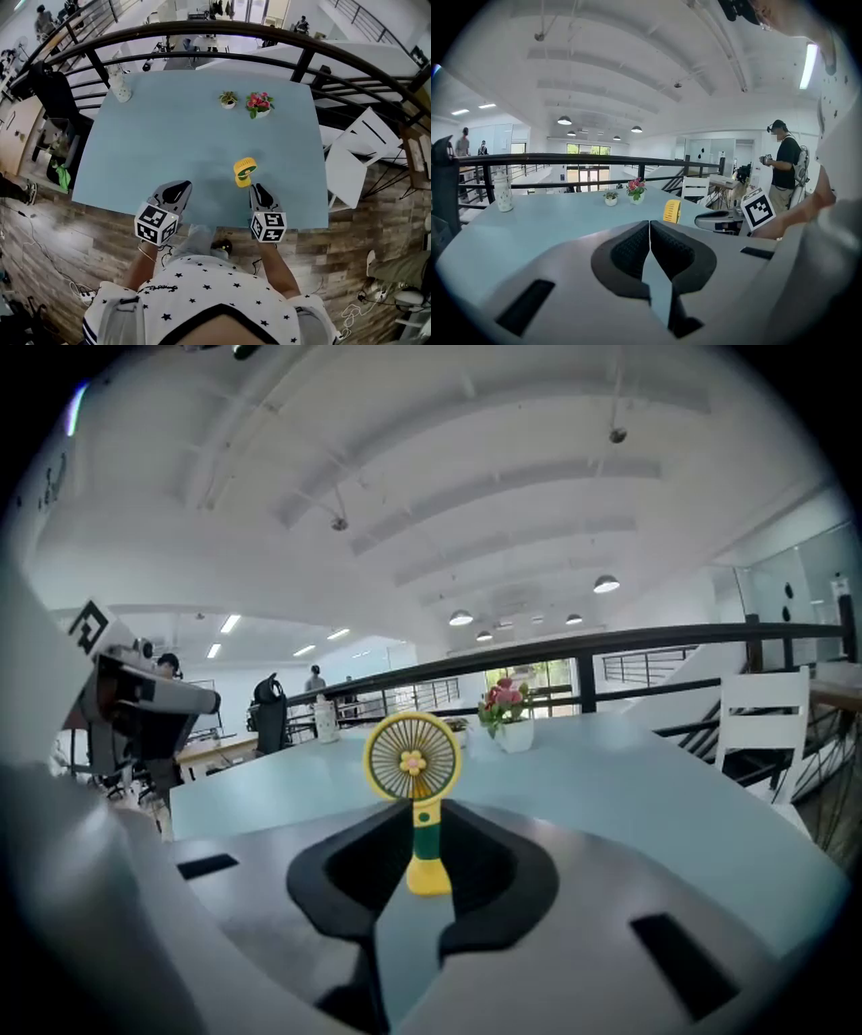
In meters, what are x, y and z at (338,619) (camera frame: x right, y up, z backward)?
(-1.660, 1.392, -3.300)

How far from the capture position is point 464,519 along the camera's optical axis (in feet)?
9.35

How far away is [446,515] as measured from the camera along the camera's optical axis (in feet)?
8.92

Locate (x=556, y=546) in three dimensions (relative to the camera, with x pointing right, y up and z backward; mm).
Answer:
(2695, 3270, -3398)

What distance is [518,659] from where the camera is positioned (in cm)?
74.2

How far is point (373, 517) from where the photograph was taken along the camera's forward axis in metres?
2.52

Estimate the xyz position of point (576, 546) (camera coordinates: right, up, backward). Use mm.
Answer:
(3160, 3331, -3318)

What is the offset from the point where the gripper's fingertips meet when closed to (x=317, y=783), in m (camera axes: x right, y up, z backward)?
(-0.253, -0.142, -0.299)

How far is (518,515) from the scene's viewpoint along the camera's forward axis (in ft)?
9.03

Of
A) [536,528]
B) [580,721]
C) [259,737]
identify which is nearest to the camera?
[580,721]

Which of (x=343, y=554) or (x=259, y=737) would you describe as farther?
(x=343, y=554)

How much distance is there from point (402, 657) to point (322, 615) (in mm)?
3047

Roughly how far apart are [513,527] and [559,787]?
15.083 feet

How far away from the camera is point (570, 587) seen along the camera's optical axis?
4.67 m

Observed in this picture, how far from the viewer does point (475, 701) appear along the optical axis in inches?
308.95

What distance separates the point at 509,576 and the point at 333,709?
536.8cm

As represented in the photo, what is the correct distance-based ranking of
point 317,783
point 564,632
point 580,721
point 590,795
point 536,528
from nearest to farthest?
point 590,795
point 317,783
point 580,721
point 536,528
point 564,632

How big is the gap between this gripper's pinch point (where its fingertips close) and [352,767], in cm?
44.0

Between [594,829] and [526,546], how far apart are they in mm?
5040

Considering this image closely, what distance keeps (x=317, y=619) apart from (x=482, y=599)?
4.61m

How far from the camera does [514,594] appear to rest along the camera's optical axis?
5.27 meters

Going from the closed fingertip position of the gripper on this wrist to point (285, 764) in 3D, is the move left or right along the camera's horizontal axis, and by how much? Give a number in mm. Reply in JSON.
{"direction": "left", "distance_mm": 458}

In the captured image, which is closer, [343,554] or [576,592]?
[343,554]

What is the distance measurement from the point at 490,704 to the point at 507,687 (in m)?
0.05

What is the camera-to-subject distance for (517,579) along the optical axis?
450.3cm

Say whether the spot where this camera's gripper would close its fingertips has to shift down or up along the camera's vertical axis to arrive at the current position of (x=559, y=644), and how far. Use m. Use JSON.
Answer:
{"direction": "up", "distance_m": 0.253}

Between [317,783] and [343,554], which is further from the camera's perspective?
[343,554]
